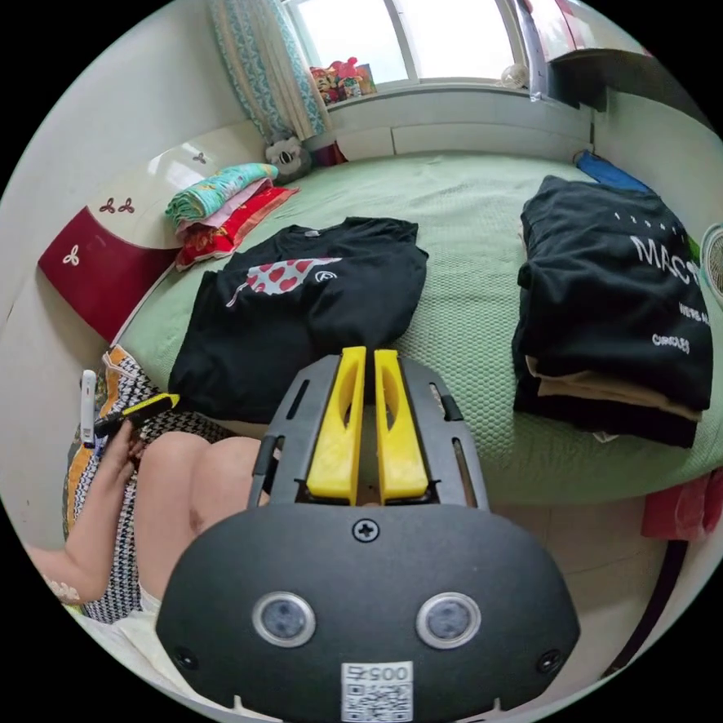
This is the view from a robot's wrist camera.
how far apart point (400, 242) and point (423, 276)
(Unit: cm) No need to be exact.
=> 15 cm
i need the depth for point (192, 342)
(Unit: cm) No need to be exact.
=> 46 cm
Order point (252, 320) and point (499, 419) by distance to the camera: which is closest?
=> point (499, 419)
Depth reading at point (423, 276)? (Unit: cm) No need to be exact.
=> 35 cm
Determine whether point (400, 242) or point (424, 194) is closer to the camera.
=> point (400, 242)
Say whether point (431, 207) is located less than 80 cm from the camera that shot this.
=> yes
how far is it point (424, 194) to point (192, 342)
(Unit: cm) No need to be exact.
=> 77 cm
